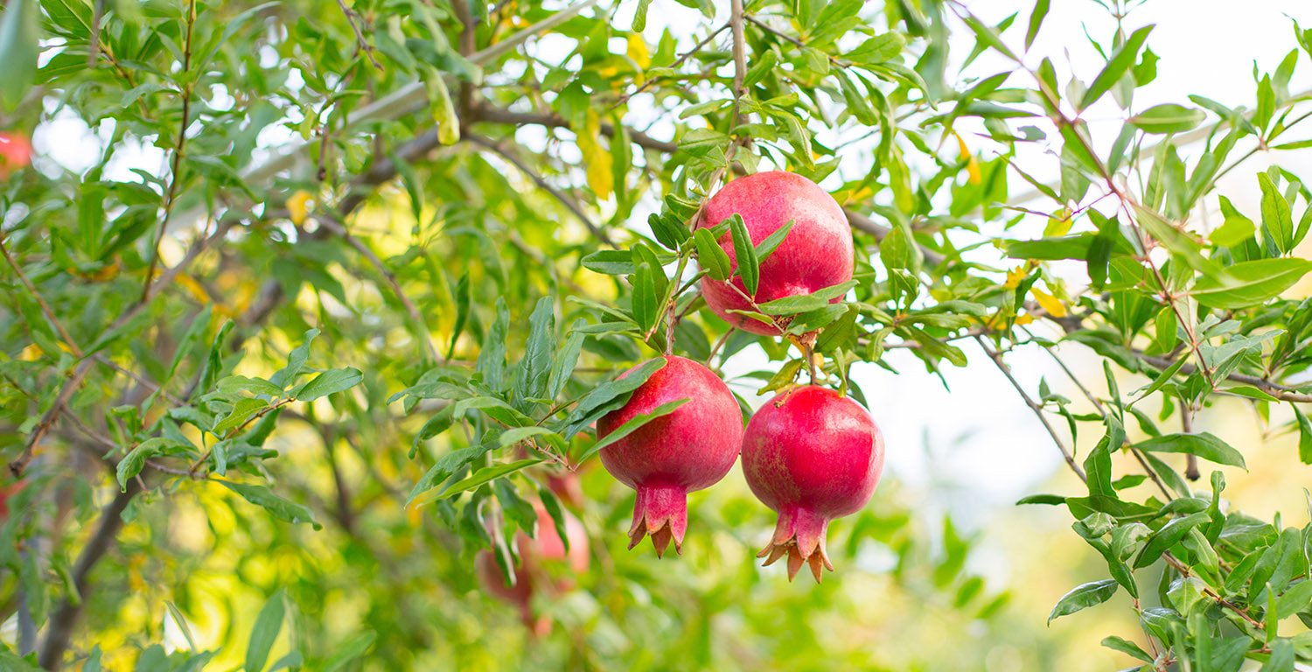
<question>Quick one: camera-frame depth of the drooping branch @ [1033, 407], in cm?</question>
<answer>69.0</answer>
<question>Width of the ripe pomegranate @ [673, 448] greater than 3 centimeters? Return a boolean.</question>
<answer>True</answer>
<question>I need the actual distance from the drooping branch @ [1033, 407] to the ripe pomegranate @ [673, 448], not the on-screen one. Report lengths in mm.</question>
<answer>232</answer>
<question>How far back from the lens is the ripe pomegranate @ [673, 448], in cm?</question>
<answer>59.3</answer>
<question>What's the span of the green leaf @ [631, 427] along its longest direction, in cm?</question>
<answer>6.2</answer>
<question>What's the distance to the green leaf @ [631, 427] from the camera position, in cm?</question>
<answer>56.4</answer>
